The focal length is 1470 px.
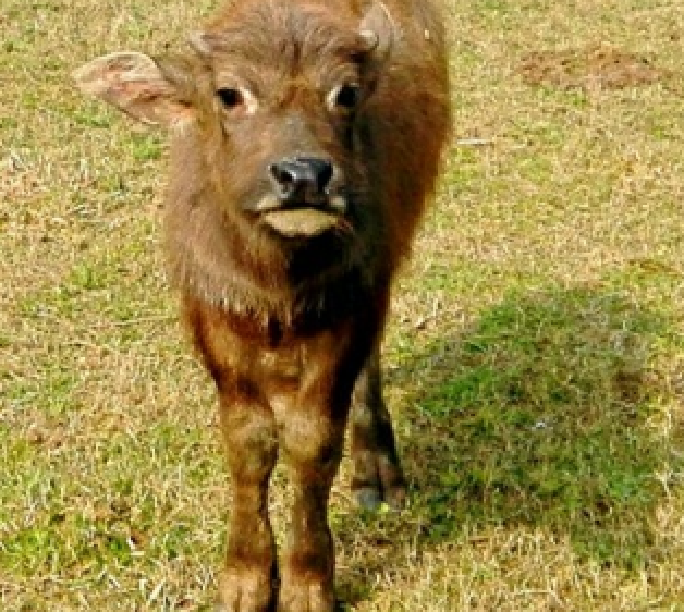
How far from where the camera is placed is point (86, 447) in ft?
15.8

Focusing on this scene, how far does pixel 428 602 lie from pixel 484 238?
8.07 ft

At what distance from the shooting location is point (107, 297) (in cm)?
577

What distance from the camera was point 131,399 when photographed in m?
5.10

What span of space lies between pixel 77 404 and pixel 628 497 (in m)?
1.86

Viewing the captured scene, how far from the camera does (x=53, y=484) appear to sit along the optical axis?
182 inches

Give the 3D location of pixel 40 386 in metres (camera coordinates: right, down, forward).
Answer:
(-1.07, 0.29, 5.16)

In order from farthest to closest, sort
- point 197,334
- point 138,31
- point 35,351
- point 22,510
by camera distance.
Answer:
point 138,31, point 35,351, point 22,510, point 197,334

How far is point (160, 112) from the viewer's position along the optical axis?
3.69 metres

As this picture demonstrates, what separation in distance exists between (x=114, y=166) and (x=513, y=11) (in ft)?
11.6

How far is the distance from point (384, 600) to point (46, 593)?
96 cm

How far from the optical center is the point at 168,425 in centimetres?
496

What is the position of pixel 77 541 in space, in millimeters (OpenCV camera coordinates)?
(-789, 699, 4380)

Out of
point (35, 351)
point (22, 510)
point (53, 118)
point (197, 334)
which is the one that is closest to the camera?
point (197, 334)

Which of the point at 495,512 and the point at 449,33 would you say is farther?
the point at 449,33

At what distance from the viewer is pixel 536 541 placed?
176 inches

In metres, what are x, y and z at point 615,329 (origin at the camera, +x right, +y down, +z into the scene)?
(1.04, 0.09, 5.67)

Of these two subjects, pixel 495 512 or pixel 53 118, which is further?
pixel 53 118

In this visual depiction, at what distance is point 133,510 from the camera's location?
179 inches

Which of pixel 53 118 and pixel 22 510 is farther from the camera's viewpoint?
pixel 53 118

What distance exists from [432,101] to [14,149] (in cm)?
293

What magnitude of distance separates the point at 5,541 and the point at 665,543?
77.3 inches

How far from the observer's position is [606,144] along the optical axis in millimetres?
7329
